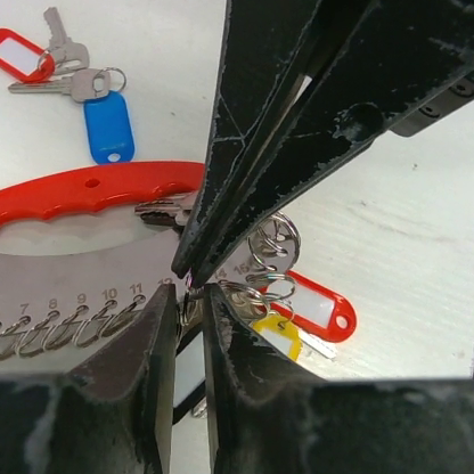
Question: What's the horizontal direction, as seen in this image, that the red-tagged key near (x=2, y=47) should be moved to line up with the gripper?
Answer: Right.

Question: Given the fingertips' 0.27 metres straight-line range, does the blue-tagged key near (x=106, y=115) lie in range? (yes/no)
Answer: Yes.

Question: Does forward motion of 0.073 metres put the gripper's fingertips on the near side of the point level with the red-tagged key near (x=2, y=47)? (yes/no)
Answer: Yes.

